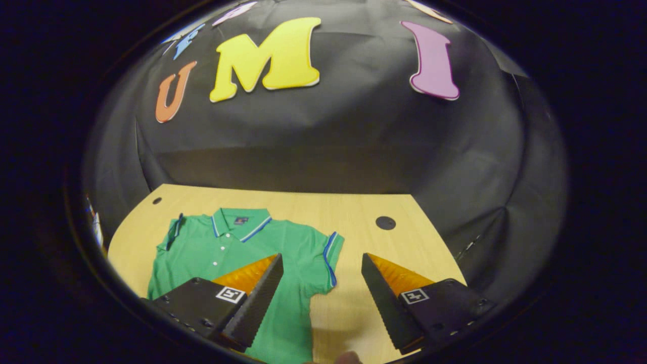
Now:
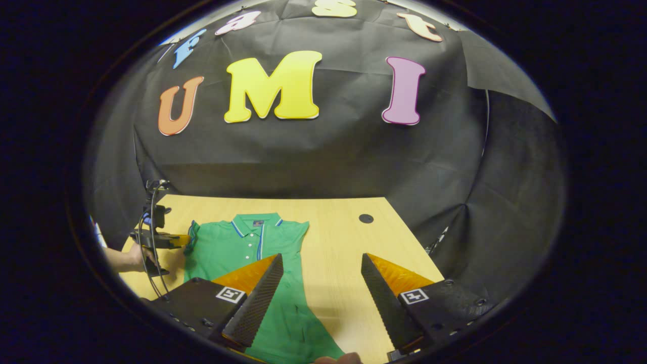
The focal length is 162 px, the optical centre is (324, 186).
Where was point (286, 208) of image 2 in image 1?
[282, 204]
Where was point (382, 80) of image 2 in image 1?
[402, 42]
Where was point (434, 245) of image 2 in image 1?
[461, 254]
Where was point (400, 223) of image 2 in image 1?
[430, 233]
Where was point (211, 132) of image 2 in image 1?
[197, 114]
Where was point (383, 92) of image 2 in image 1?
[406, 54]
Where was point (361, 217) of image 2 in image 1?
[379, 221]
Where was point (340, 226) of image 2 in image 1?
[350, 230]
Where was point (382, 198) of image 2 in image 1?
[408, 197]
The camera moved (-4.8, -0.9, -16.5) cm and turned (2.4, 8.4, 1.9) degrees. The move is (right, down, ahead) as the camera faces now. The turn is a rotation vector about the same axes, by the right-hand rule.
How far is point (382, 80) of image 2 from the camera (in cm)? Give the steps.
In image 1: (402, 42)
Lens distortion: too large to triangulate
Depth by eye ~ 42.5 cm
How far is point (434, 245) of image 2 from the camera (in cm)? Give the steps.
In image 1: (461, 254)
Lens distortion: too large to triangulate
Depth by eye ~ 76.7 cm
